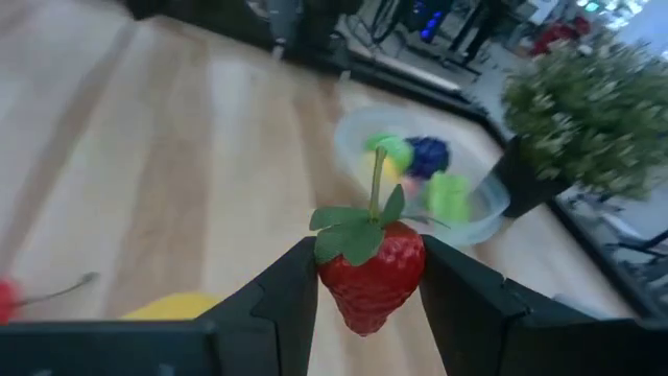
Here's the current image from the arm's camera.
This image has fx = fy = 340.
Operator: Quick one: in the image, is the toy strawberry near x=370, y=249 down or up from the container near x=370, y=120?
A. down B. up
Robot: A
Operator: Seen in this image, does the gripper lie left or right of the container near x=370, y=120?
A. right B. left
Robot: B
Operator: So to get the toy strawberry near x=370, y=249 to the container near x=370, y=120, are we moving it closer to the camera or farther from the camera?
A. closer B. farther
Robot: B
